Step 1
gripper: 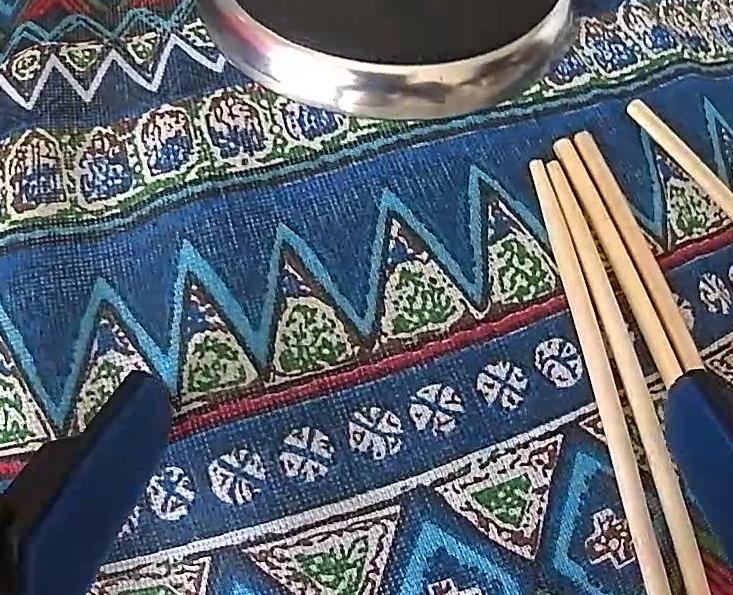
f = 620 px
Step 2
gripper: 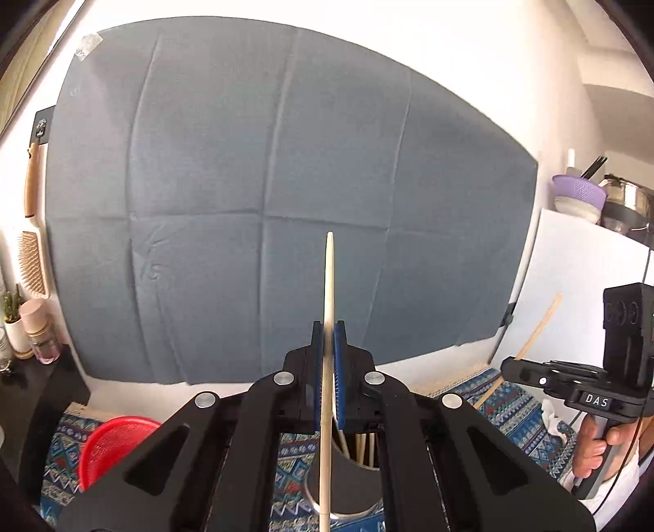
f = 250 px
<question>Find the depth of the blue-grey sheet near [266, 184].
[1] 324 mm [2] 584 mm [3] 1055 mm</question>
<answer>1</answer>
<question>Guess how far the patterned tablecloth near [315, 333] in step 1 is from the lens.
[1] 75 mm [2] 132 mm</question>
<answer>2</answer>
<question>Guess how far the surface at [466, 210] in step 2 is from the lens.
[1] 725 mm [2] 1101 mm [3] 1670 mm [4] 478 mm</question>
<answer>4</answer>
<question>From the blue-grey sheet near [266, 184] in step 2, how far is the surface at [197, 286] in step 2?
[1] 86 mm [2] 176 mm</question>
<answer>2</answer>
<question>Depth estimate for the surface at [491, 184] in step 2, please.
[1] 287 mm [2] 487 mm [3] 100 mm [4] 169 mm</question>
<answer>2</answer>
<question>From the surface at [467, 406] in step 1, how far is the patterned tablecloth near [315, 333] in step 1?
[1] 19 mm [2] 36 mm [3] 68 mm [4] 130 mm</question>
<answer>2</answer>
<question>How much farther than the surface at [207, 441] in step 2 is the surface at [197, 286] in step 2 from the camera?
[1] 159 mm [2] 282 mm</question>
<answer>2</answer>
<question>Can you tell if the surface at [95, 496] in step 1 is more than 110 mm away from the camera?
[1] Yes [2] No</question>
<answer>2</answer>
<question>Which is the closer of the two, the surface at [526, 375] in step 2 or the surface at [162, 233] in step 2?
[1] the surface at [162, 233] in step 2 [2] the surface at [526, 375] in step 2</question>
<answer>2</answer>
